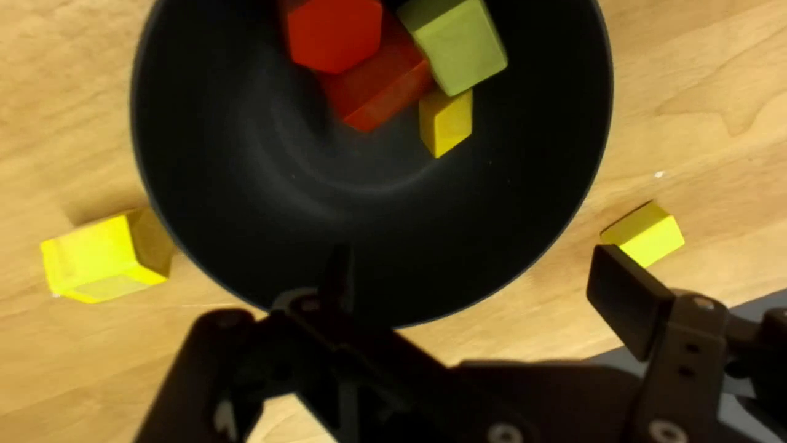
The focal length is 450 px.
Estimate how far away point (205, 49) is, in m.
0.165
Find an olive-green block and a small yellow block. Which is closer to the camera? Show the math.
Olive-green block: pixel (463, 49), depth ≈ 16.9 cm
Small yellow block: pixel (447, 119), depth ≈ 19.5 cm
Compare the depths: 16.9 < 19.5
Closer to the camera: olive-green block
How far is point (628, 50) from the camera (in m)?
0.226
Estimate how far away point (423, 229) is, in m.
0.222
